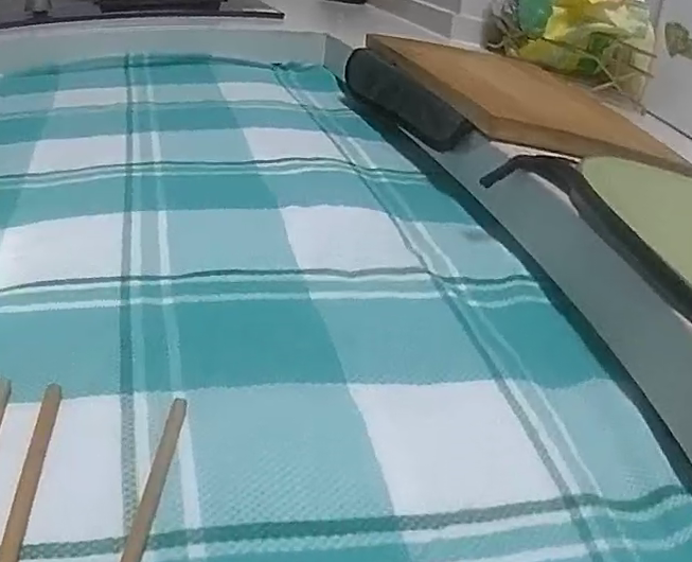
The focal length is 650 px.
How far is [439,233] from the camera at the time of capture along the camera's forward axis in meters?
0.456

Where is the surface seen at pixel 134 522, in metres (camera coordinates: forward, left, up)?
(0.208, 0.074, -0.084)

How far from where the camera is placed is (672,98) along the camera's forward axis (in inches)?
31.01

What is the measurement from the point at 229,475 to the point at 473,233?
0.290 meters

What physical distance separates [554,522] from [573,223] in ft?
0.616

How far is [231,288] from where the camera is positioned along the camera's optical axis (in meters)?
0.347

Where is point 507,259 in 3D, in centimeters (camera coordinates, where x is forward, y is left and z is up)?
(43.8, -11.0, 1.9)

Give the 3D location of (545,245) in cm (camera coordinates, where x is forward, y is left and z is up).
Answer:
(40.4, -12.7, 2.8)

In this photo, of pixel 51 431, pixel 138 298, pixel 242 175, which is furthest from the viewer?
pixel 242 175

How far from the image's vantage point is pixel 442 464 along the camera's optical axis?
0.858 feet

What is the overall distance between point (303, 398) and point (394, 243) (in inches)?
6.71

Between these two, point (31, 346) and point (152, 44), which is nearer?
point (31, 346)

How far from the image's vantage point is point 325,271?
14.90 inches

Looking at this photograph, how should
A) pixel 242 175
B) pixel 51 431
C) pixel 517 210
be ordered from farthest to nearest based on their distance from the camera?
pixel 242 175 > pixel 517 210 > pixel 51 431

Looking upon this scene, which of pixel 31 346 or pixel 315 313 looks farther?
pixel 315 313

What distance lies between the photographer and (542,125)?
46.4 cm

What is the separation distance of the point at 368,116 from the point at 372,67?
2.29 inches

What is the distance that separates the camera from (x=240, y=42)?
2.572 feet

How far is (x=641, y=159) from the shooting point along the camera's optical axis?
49.1 centimetres

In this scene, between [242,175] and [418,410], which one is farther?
[242,175]

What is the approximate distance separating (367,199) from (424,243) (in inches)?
2.50

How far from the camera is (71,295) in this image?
0.322m

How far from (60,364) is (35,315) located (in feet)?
0.148
